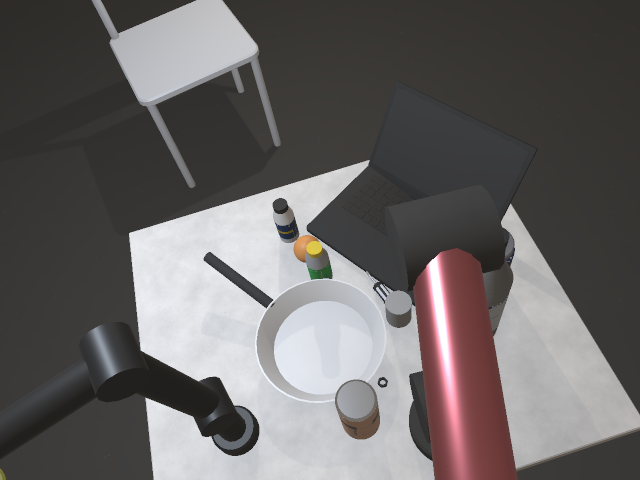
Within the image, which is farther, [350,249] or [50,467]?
[50,467]

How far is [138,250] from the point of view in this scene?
3.996 feet

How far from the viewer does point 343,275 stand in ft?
3.67

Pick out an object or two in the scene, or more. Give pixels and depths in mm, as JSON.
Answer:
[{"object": "pan", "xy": [314, 335], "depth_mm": 1051}, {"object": "bottle", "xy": [285, 221], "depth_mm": 1112}]

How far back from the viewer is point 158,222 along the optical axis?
2.10 metres

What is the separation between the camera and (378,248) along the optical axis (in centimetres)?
112.7

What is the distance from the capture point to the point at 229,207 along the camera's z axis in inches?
49.23

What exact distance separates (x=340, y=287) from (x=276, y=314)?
0.437 feet

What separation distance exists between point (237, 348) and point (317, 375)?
0.17 metres

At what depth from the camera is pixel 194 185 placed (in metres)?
2.18

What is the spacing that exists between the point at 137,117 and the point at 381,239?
5.543 feet

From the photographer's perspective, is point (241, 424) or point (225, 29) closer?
point (241, 424)

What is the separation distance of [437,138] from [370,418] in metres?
0.57

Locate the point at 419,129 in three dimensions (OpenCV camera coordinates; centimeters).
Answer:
(20.5, -22.8, 114.2)

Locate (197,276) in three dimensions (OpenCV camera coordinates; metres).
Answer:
(-0.257, 0.077, 1.161)

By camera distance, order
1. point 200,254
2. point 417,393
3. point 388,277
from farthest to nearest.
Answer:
point 200,254 → point 388,277 → point 417,393

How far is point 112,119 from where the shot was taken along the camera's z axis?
8.056ft

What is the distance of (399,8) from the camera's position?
8.585ft
